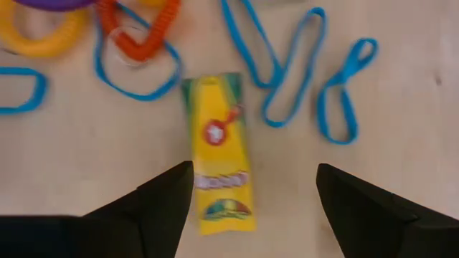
Could you tell me whether the yellow packet at column 218, row 161 would fit into a gap 0.018 metres wide? Reply YES or NO.
=> NO
how long is the yellow packet at column 218, row 161 actually, not in the image
Answer in a sentence.
=> Tip to tip, the yellow packet at column 218, row 161 measures about 0.085 metres.
